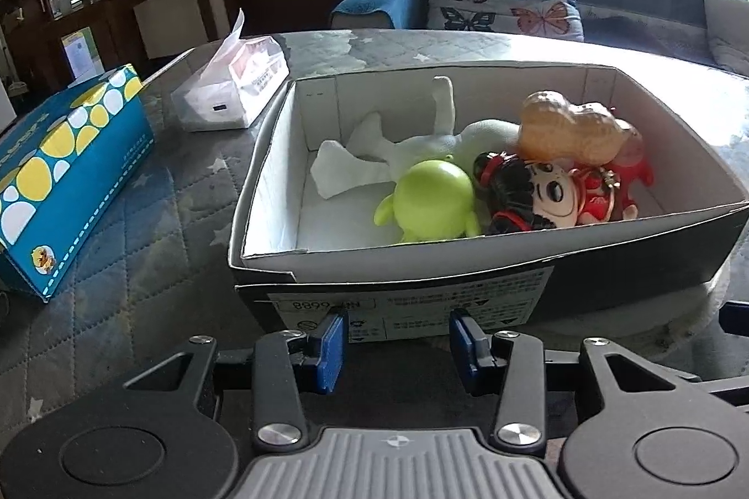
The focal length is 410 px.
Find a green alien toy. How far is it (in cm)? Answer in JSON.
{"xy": [436, 206], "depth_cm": 22.6}
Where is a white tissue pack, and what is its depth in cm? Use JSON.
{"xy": [231, 84], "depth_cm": 35.5}
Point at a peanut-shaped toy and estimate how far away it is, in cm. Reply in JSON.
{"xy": [574, 131], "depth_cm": 22.4}
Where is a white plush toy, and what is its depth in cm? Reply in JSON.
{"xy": [375, 156], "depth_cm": 29.0}
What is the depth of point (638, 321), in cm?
20.4
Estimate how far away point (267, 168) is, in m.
0.215
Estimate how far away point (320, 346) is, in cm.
10.8
